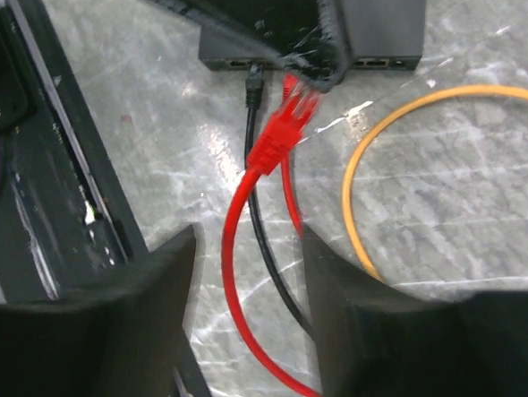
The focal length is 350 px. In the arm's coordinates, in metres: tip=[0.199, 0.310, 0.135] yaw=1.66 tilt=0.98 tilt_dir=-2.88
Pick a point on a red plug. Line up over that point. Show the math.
Red plug: pixel (282, 133)
Going straight down, the gripper lands at: (294, 225)
Error right in the picture ~ 0.015 m, after correcting for the viewing angle (in raw pixels, the point is left of the landing spot)
Error up in the picture ~ 0.042 m
Picture right, in the arm's axes = (cos(yaw), sin(yaw)) = (cos(1.66), sin(1.66)) = (-0.089, 0.996)
Picture up, in the arm's axes = (-sin(yaw), cos(yaw)) = (-0.996, -0.089)
Move = error right * picture right + error up * picture up = 0.015 * (-0.089, 0.996) + 0.042 * (-0.996, -0.089) = (-0.043, 0.011) m
New position = tip + move = (0.199, 0.310) + (-0.043, 0.011) = (0.156, 0.321) m
Distance to move = sqrt((-0.043)**2 + 0.011**2) = 0.044 m
Lined up before moving (within 0.02 m)? 0.044 >= 0.02, so no
